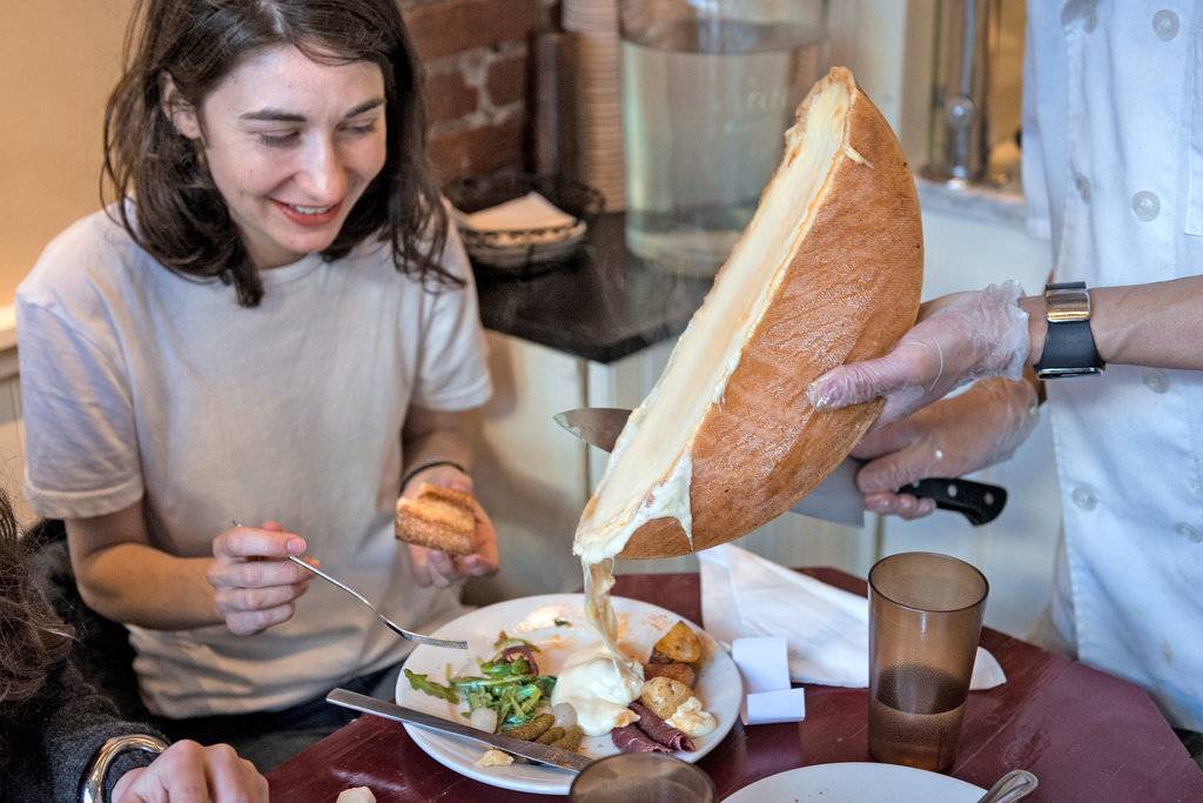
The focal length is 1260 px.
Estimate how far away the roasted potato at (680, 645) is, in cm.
118.4
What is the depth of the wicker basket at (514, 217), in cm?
206.6
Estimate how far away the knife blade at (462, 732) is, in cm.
107.4
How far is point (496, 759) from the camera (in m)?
1.058
